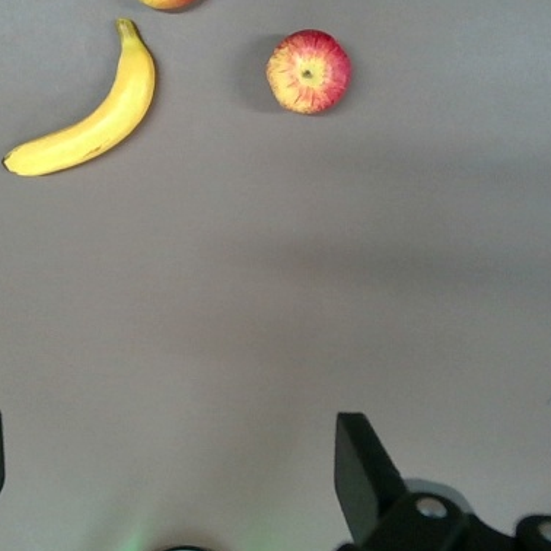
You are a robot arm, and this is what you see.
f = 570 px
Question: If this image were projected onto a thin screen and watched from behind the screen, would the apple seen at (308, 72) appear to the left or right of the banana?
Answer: Left.

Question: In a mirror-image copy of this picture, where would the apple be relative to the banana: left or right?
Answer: Left.

